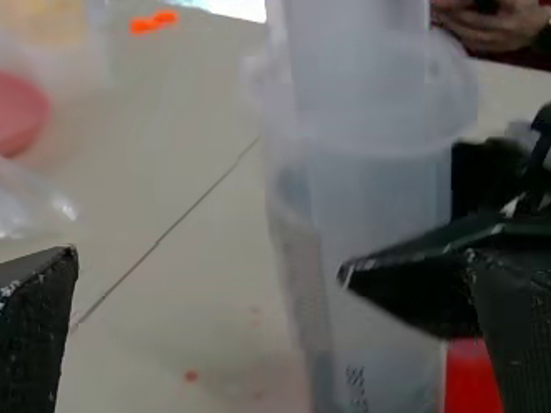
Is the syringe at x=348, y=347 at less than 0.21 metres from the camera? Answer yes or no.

Yes.

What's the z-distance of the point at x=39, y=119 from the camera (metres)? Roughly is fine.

About 0.50 metres.

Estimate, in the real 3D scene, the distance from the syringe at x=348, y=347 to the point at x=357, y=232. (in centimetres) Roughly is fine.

About 3 centimetres.

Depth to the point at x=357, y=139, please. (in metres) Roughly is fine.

About 0.13 metres.

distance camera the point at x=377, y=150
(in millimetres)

About 128 millimetres.

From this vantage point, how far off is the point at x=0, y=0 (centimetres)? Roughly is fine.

About 55 centimetres.

